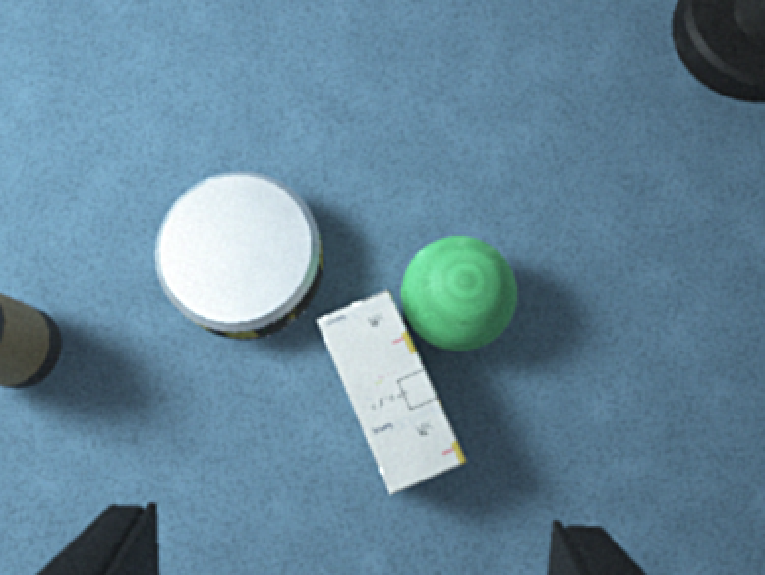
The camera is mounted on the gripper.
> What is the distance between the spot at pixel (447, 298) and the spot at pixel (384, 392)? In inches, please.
2.1 inches
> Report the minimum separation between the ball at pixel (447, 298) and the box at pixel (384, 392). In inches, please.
0.2 inches
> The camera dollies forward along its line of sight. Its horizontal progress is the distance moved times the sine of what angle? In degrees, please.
13 degrees
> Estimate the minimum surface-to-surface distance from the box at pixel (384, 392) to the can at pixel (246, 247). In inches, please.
0.6 inches
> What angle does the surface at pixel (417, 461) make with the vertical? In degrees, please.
90 degrees
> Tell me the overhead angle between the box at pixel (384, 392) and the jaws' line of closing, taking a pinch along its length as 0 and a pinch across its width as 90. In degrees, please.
65 degrees
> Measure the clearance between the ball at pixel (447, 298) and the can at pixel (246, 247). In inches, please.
1.7 inches
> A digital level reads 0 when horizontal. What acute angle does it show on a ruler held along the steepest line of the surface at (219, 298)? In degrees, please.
0 degrees
